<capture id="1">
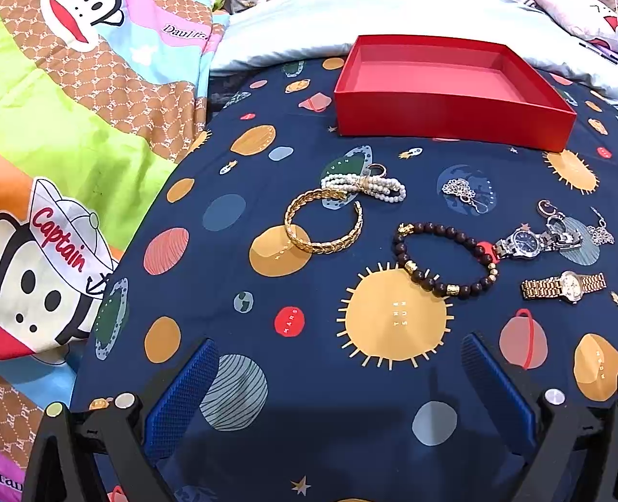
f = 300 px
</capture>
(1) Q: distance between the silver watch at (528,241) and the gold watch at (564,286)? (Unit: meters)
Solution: 0.04
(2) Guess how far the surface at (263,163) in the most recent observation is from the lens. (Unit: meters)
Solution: 0.28
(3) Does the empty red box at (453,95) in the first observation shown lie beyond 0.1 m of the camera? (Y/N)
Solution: Y
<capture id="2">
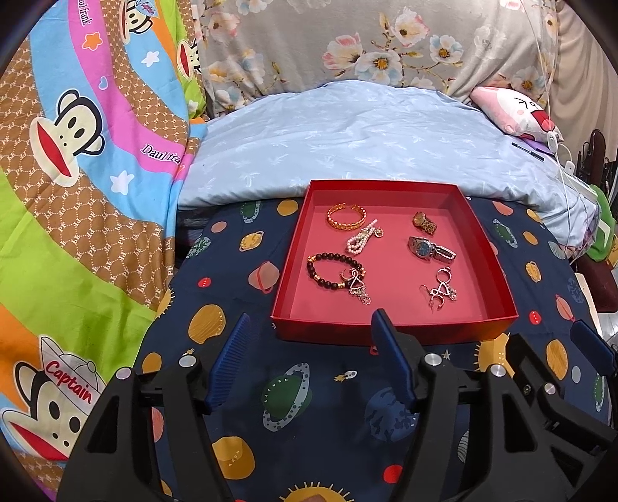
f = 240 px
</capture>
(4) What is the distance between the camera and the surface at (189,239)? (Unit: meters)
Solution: 0.55
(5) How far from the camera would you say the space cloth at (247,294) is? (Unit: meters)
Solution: 0.28
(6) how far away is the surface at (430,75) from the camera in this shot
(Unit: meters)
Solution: 0.76
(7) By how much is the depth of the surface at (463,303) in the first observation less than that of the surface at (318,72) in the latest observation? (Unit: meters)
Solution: 0.69
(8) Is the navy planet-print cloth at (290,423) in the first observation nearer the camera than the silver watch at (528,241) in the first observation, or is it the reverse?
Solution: navy planet-print cloth
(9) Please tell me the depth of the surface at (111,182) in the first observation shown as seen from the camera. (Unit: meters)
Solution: 0.30
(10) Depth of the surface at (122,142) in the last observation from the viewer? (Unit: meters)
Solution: 0.38
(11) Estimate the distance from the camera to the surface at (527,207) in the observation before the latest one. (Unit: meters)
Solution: 0.19
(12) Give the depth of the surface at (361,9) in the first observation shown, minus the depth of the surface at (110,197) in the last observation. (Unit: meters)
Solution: 0.22
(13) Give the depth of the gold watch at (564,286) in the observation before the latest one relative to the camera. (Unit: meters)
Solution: 0.14
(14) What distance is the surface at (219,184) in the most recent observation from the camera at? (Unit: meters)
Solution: 0.41
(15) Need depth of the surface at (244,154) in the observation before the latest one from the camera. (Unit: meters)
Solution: 0.30
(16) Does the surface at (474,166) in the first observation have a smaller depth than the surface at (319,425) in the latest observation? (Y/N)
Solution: N
